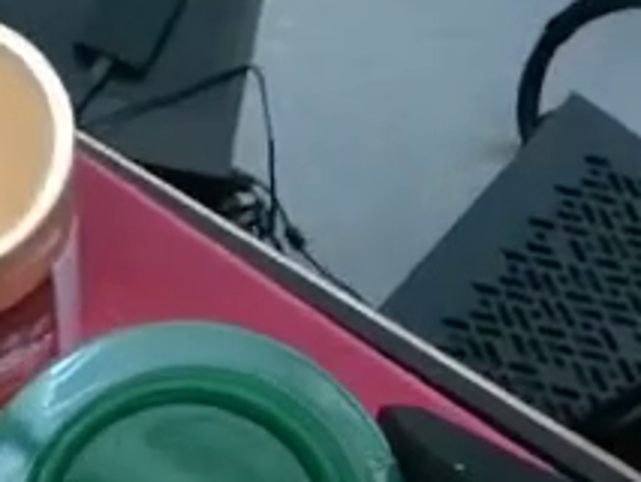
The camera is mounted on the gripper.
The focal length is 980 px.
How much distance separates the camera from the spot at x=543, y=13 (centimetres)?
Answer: Approximately 148.4 cm.
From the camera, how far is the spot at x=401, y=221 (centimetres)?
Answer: Approximately 129.4 cm.
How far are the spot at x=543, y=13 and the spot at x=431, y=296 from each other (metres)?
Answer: Approximately 0.968 m.
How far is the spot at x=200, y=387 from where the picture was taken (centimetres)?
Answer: Approximately 9.4 cm.
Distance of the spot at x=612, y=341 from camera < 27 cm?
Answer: No.
